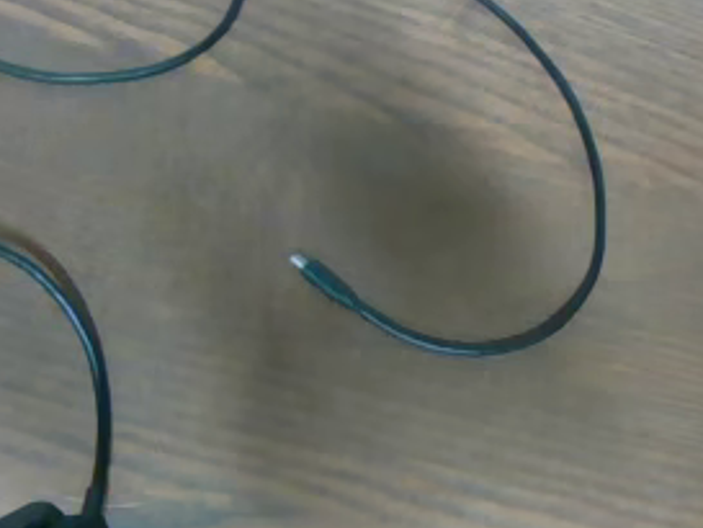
Measured from the camera, the spot at (112, 444) is 33.7 centimetres away.
The spot at (34, 21) appears at a camera distance of 39.9 centimetres.
Along the camera's viewing axis, the spot at (65, 220) is 36.7 centimetres out.
Between the spot at (261, 333) and the spot at (557, 19), the one lying at greater depth is the spot at (557, 19).
The distance separating the spot at (34, 21) and the spot at (112, 444) is roughly 19.4 centimetres.
The camera depth at the spot at (202, 245) is 37.0 centimetres.
